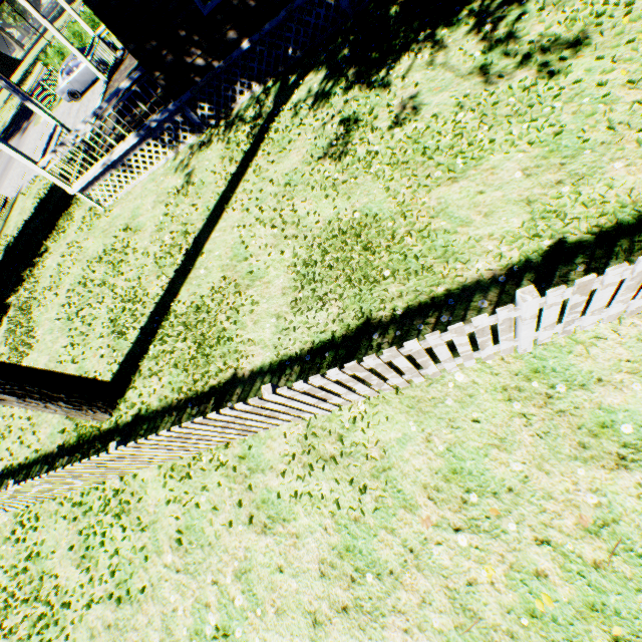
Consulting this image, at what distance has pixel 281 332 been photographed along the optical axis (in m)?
5.40

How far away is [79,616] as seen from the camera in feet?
16.7

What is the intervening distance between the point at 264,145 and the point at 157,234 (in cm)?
379

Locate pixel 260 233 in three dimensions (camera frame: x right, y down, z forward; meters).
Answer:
(-1.27, -1.83, 6.70)

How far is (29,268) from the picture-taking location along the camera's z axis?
13.3 meters

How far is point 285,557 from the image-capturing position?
3.99 m

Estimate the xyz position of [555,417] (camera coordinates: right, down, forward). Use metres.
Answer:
(2.36, 0.98, 3.24)

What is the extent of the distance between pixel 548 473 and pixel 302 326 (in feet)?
11.7

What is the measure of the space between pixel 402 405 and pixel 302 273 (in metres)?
2.87

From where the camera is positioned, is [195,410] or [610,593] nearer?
[610,593]

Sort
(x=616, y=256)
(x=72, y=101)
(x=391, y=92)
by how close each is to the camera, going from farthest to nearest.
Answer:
(x=72, y=101)
(x=391, y=92)
(x=616, y=256)

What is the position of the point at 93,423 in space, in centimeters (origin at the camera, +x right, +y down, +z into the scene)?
(-495, 224, 700)

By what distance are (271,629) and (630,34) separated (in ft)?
29.4

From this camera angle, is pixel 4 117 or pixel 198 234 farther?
pixel 4 117

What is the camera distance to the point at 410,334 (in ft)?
13.9

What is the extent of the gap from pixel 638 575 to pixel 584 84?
226 inches

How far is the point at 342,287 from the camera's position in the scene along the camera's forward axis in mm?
5105

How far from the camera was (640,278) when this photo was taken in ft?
8.08

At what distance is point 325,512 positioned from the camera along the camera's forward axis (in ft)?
13.0

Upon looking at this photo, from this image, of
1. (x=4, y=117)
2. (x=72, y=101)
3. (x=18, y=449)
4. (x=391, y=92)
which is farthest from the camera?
(x=4, y=117)

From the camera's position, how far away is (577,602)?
271 cm

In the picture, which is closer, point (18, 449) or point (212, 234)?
point (212, 234)

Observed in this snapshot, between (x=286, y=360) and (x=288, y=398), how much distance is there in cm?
157
